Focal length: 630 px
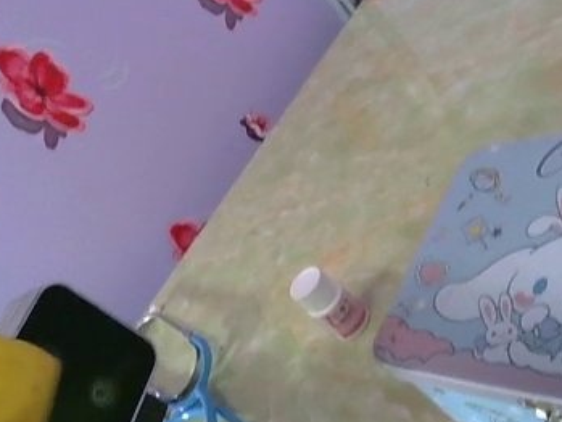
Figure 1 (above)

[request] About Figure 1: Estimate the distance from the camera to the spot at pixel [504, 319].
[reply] Roughly 24.9 cm
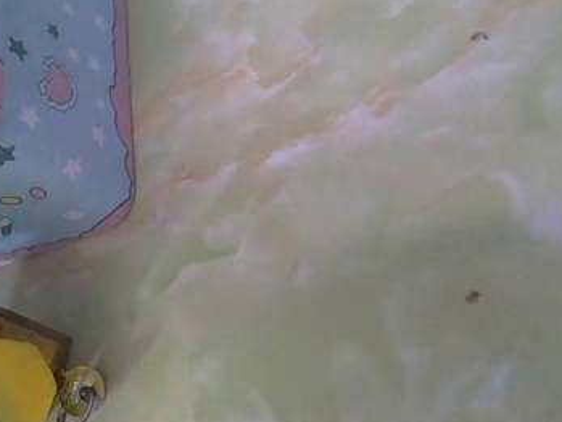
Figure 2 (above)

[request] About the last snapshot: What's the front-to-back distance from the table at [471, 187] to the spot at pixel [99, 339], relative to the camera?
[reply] Roughly 3.1 cm
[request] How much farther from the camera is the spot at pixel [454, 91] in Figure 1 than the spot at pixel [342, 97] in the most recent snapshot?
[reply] 34.5 cm
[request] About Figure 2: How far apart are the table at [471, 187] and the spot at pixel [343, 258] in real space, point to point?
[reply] Roughly 3.7 cm
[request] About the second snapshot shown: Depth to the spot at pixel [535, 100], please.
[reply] Roughly 16.3 cm
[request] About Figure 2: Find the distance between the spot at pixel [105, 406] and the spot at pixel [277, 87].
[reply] Roughly 11.0 cm
